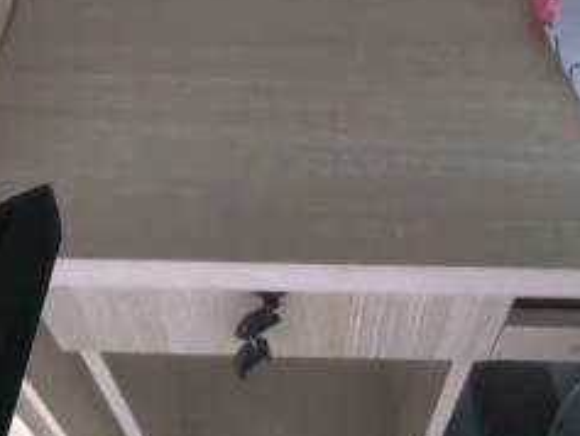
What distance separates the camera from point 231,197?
1.472ft

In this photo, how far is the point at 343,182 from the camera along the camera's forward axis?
456mm

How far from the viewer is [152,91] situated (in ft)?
1.623

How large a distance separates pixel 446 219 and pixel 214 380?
0.646 m

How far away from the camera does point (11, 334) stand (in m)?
0.112

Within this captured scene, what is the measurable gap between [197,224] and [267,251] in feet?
0.139

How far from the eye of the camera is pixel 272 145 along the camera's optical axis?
1.543 feet

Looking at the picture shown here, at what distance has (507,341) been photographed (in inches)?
21.08

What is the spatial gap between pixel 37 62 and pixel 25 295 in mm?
424

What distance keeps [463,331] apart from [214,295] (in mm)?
166

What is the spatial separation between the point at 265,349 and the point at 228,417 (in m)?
0.545

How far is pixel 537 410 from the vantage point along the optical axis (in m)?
1.120

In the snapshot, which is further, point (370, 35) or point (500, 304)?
point (370, 35)

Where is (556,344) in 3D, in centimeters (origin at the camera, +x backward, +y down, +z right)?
(-53.9, 8.5, 17.9)

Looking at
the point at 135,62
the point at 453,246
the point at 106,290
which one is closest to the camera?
the point at 453,246

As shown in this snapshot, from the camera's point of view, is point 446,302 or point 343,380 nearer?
point 446,302

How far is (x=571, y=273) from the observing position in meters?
0.423

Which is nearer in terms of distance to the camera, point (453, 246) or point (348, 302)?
point (453, 246)

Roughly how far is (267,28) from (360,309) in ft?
0.628

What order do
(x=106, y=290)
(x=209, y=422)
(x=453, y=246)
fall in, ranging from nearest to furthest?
(x=453, y=246), (x=106, y=290), (x=209, y=422)

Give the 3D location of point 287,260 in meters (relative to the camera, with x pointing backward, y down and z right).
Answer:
(-0.425, 0.024, -0.001)

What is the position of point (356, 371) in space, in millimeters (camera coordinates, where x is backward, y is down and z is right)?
(-1037, 199, 86)

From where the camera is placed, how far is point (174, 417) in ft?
3.125
